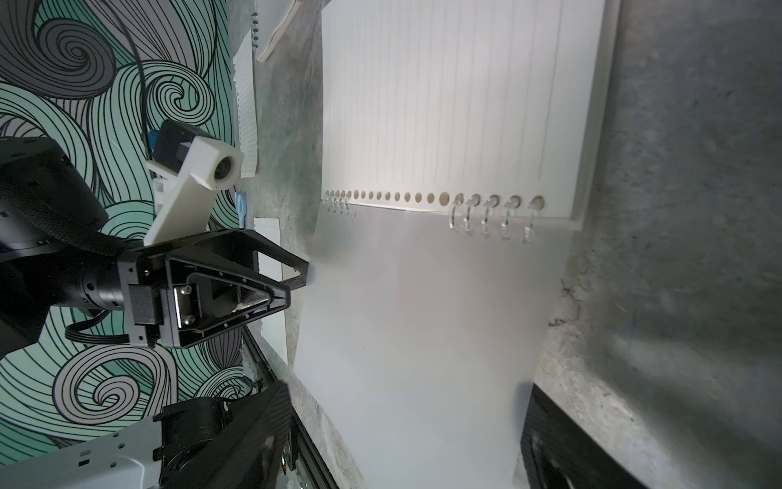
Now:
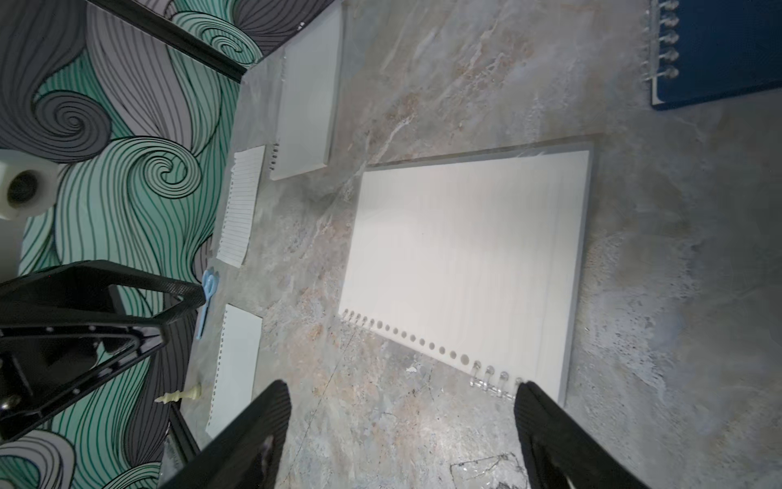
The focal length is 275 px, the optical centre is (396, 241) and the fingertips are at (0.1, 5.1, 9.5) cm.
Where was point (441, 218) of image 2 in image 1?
out of view
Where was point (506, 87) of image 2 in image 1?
out of view
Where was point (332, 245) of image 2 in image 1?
[318, 101]
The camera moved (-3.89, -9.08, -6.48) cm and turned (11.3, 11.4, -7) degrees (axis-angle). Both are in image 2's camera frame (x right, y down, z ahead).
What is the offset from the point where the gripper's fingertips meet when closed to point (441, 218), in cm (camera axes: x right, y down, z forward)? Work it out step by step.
Same point in image 1: out of view, so can't triangulate
Estimated depth ≈ 24.3 cm
Right of the camera = (x - centre x) × depth / focal length = (441 - 396) × 24.3 / 275 = 4.0 cm
Down from the camera = (y - centre y) × depth / focal length = (218 - 241) × 24.3 / 275 = -2.0 cm
Offset = (right, down, depth) - fingertips = (4.0, -2.0, 24.3) - (0.1, 5.1, 9.5) = (3.9, -7.1, 14.8) cm
Would closing now pinch that exact spot? no
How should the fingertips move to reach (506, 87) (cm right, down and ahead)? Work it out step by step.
Same point in image 1: out of view, so can't triangulate
Estimated depth ≈ 22.2 cm
Right of the camera ≈ 8.9 cm
Down from the camera ≈ -11.6 cm
Offset = (right, down, depth) - fingertips = (8.9, -11.6, 22.2) - (0.1, 5.1, 9.5) = (8.8, -16.7, 12.7) cm
Would closing now pinch that exact spot? no
